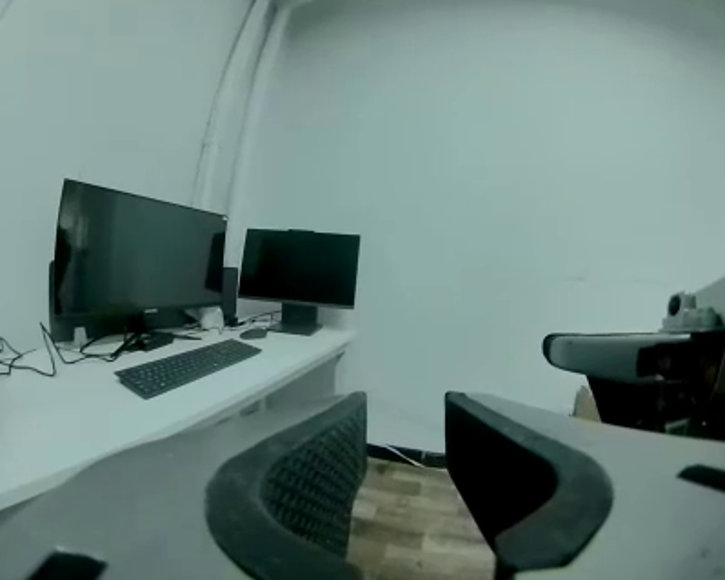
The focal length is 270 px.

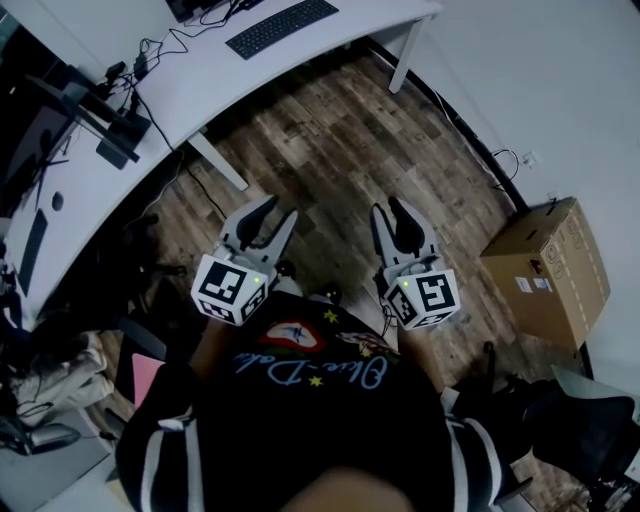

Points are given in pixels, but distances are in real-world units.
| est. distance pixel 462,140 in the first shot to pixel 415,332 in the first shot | 0.99 meters |
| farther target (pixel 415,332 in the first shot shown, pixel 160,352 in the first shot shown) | Pixel 415,332 in the first shot shown |
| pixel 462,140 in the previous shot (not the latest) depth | 1.20 meters |
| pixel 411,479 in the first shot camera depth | 1.25 meters |
